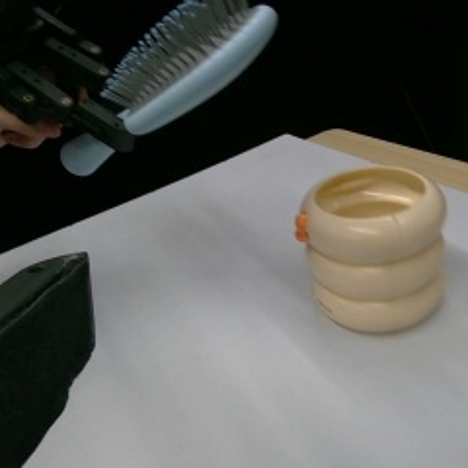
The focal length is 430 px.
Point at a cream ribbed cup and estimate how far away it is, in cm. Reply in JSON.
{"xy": [353, 250], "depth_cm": 27.8}
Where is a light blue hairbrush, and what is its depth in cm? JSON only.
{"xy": [207, 39], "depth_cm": 21.3}
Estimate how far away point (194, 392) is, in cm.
31.0
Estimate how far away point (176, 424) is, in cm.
29.1
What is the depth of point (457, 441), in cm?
24.2
